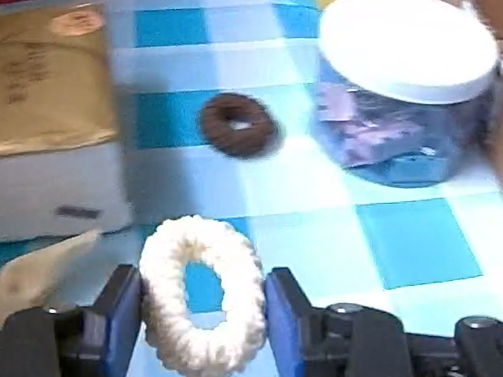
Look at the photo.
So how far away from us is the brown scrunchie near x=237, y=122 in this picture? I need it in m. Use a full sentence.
The depth of the brown scrunchie near x=237, y=122 is 0.361 m.

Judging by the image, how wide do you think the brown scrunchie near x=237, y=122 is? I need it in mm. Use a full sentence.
Measured across, the brown scrunchie near x=237, y=122 comes to 45 mm.

